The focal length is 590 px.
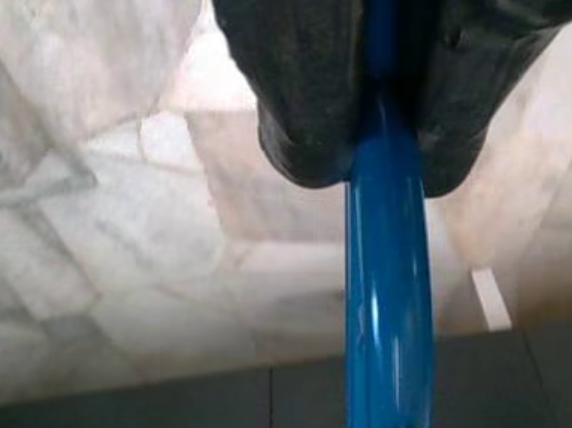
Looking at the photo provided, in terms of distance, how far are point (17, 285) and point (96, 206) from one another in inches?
9.43

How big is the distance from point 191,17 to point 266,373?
50.3cm

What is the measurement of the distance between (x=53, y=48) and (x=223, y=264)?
43.4 centimetres

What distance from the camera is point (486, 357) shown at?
32.47 inches

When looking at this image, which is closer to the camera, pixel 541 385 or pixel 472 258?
pixel 541 385

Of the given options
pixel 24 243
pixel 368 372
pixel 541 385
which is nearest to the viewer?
pixel 368 372

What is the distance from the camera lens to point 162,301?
1.120 metres

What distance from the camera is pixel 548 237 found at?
3.405 ft

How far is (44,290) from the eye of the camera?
109.4cm

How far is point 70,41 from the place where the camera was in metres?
0.817

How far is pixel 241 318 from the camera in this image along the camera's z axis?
1152 millimetres

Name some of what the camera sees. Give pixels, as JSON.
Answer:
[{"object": "blue hanger", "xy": [386, 296]}]

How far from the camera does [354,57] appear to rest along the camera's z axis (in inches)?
2.54

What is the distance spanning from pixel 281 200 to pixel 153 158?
206 millimetres

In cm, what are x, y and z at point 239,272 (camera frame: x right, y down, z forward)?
(-8.0, 10.4, 107.6)

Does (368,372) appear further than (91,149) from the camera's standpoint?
No

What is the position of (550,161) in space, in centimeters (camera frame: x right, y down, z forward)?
(42.8, -8.5, 93.4)

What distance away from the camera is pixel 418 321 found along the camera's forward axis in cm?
7.3
